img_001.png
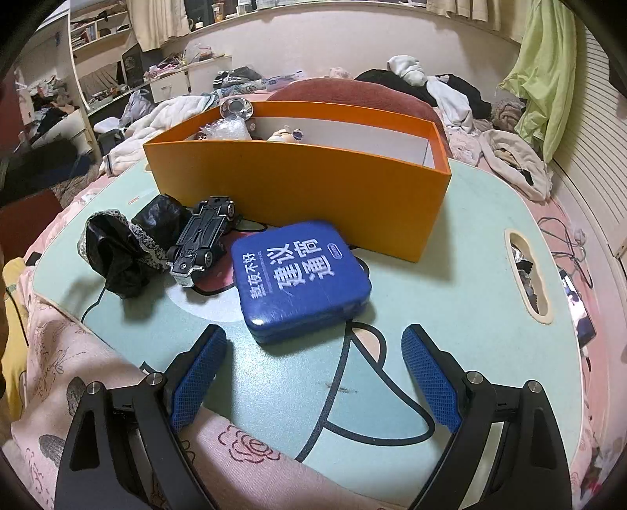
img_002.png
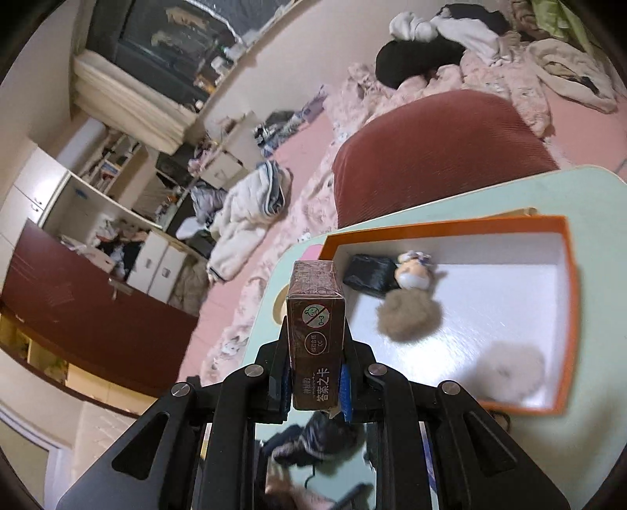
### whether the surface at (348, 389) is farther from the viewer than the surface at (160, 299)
no

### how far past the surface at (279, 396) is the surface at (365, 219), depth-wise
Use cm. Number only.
26.7

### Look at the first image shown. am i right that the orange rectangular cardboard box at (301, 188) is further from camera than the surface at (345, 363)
yes

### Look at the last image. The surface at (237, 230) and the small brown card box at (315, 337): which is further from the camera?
surface at (237, 230)

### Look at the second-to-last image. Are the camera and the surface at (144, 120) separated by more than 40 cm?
yes

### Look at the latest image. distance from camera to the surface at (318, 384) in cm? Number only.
9.5

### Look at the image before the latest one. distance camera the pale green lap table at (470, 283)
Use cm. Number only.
13.8

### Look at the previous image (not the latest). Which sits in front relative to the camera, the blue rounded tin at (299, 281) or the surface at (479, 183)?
blue rounded tin at (299, 281)

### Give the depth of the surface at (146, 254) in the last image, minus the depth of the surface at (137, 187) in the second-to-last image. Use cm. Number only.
136.4

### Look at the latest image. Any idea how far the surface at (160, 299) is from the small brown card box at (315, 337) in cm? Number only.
201.4

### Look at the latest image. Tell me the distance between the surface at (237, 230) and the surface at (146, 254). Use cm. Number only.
118.4

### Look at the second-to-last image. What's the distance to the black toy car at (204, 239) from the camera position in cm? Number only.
13.7

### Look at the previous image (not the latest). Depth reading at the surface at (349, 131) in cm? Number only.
22.2

